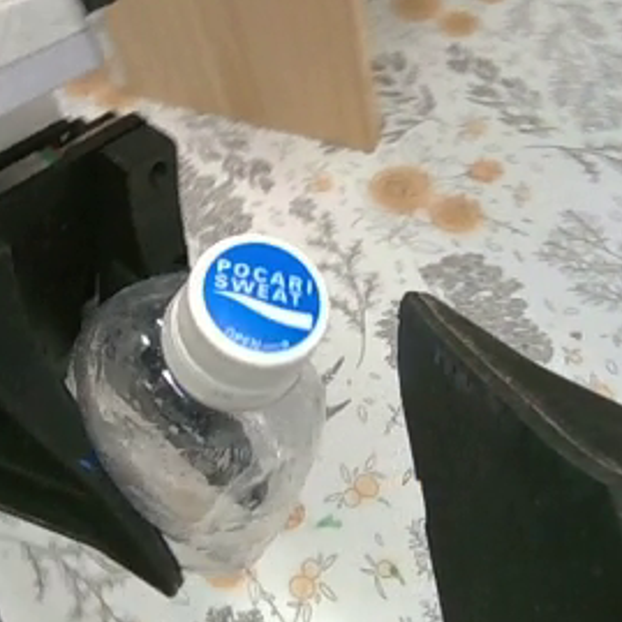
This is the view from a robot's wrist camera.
[request] How much length does the cap at (x=246, y=322) have? Measure in mm.
[reply] 38
[request] What width must the gripper clear to close on the cap at (x=246, y=322)? Measure in mm.
[reply] 27
